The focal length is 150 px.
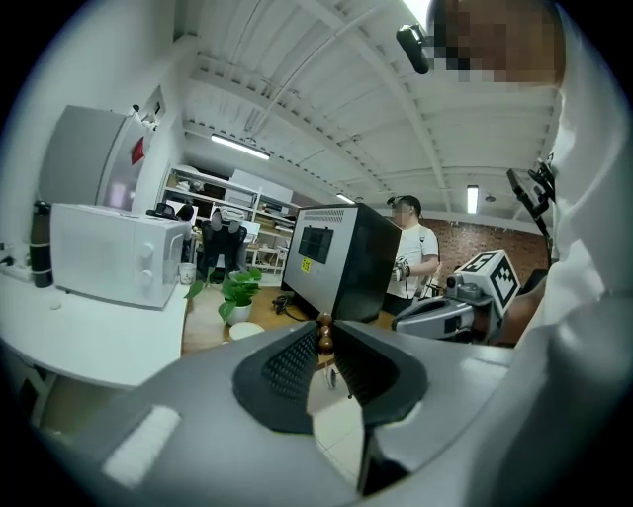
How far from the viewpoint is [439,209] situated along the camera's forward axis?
3.526 meters

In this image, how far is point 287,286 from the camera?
2.484 ft

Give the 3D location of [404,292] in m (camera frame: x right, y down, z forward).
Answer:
(0.543, 0.259, 0.874)

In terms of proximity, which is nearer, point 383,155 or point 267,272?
point 383,155

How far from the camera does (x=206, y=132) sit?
83.53 inches

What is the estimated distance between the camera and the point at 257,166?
11.347 ft

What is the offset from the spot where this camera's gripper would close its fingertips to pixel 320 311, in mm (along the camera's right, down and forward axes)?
(-4, 165, 421)

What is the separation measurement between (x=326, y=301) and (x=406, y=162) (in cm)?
303.3

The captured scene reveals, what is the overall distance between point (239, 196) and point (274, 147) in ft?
5.728

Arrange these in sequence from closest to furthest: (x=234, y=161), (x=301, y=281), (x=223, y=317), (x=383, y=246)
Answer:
(x=223, y=317), (x=383, y=246), (x=301, y=281), (x=234, y=161)

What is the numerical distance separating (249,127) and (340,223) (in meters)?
3.113

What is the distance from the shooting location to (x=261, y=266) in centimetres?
326.2

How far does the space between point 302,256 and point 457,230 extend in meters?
4.333

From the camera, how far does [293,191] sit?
4.452m

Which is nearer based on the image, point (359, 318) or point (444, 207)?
point (359, 318)

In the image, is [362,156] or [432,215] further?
[432,215]

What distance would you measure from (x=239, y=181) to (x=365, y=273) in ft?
14.228

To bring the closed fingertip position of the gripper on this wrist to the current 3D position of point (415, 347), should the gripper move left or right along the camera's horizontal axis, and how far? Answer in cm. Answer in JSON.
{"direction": "right", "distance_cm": 3.7}

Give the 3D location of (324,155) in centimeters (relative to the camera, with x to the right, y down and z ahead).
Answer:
(10.8, -206.2, 286.5)

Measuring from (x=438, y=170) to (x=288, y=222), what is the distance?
3.365 metres

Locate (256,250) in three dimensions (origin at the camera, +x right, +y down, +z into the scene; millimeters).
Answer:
(-1030, -40, 2326)

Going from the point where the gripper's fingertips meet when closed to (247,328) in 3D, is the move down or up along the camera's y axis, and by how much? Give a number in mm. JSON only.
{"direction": "down", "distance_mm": 130}

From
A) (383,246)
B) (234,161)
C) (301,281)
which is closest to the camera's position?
(383,246)

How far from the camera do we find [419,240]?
0.855 m

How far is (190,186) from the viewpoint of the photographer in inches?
100.53

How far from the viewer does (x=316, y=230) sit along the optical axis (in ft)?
2.056

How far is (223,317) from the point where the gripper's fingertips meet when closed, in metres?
0.392
